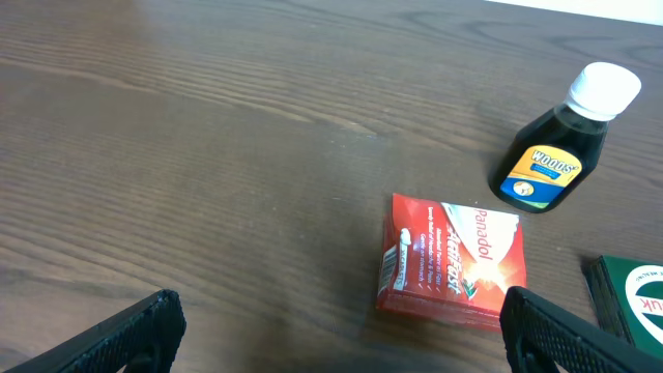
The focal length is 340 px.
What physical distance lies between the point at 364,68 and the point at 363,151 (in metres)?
0.13

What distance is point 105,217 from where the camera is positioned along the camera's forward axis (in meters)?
0.24

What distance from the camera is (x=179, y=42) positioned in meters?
0.39

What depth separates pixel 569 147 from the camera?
8.23 inches

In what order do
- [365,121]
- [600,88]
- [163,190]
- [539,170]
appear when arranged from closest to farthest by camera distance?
[600,88] → [539,170] → [163,190] → [365,121]

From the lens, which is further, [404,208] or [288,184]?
[288,184]

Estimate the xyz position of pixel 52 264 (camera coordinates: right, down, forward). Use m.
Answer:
(-0.186, 0.051, 0.221)

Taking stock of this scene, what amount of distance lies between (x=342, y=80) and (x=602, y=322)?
296 mm

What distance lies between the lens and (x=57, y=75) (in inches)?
13.57

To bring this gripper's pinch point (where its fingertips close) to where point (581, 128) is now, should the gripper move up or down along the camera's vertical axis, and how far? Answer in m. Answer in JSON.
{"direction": "up", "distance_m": 0.069}

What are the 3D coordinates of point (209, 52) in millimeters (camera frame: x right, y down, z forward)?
(-141, -154, 383)

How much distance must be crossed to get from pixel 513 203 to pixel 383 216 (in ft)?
0.34

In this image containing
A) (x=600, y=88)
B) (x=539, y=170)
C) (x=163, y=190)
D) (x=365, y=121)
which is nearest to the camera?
(x=600, y=88)

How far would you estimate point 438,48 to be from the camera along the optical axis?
0.41 m

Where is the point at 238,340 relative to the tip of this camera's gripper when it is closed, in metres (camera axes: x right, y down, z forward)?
(-0.055, 0.056, 0.102)

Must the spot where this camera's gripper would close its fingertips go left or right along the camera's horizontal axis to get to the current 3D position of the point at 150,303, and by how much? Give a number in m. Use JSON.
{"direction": "left", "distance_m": 0.044}

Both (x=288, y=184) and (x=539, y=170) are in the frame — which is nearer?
(x=539, y=170)

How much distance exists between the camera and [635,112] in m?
0.35

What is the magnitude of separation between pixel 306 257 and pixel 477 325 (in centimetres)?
11.6

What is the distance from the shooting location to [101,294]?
21.0cm

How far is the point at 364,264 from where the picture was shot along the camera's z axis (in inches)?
9.05

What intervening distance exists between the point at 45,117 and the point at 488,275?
0.39m

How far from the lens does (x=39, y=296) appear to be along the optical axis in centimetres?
20.8

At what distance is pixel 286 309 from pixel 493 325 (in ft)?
0.49

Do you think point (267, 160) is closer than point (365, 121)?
Yes

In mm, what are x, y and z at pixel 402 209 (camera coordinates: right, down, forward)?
(45, 15, 220)

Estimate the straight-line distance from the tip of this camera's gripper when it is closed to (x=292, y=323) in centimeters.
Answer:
12.2
